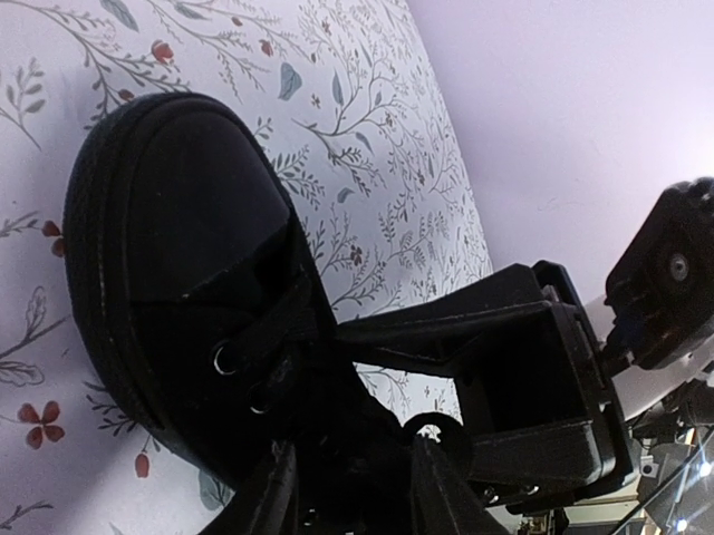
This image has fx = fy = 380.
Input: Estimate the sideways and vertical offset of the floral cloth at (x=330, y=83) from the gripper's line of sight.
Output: 1.7 cm left, 9.5 cm up.
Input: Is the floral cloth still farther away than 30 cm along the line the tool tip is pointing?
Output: No.
